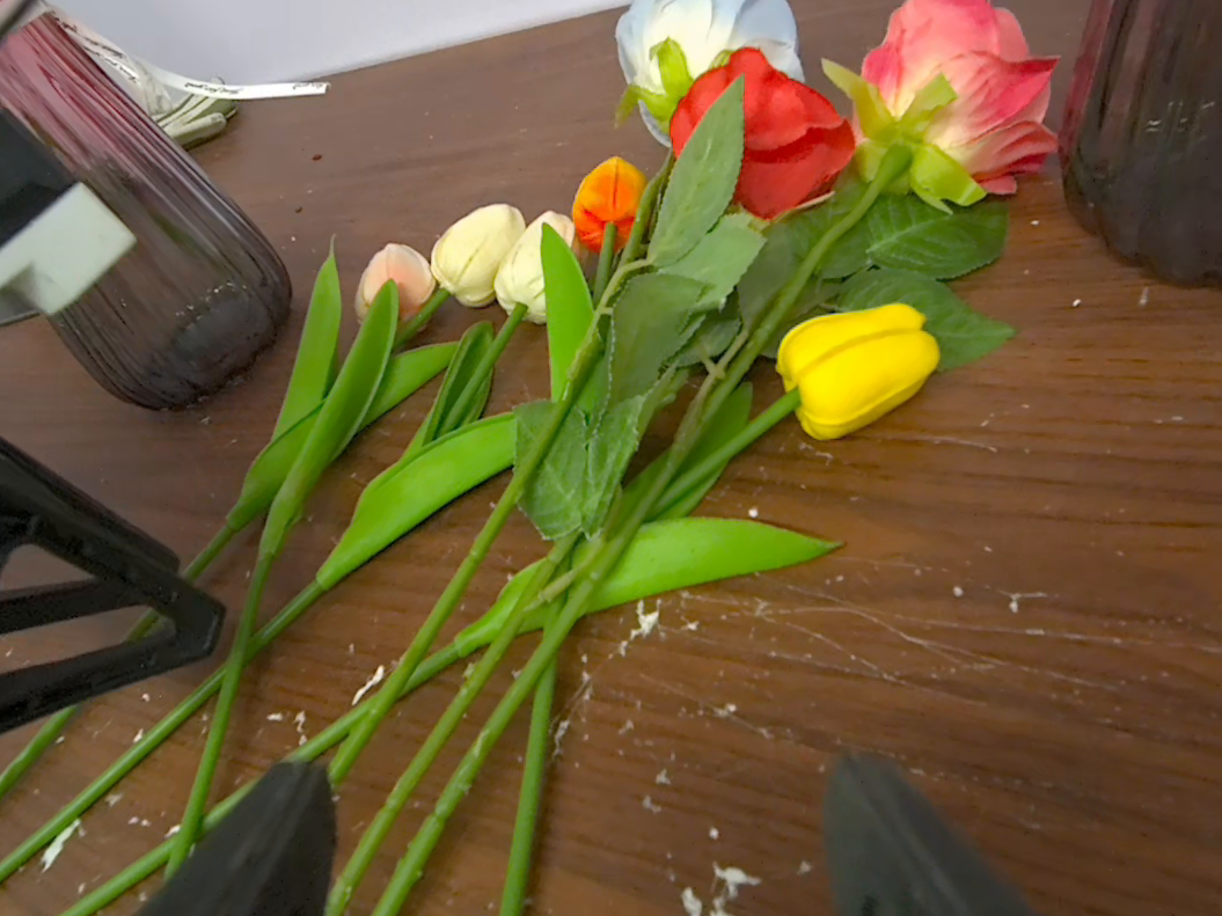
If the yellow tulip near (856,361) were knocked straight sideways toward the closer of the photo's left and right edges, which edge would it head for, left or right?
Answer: right
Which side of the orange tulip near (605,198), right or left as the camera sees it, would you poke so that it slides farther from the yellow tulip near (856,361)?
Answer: right
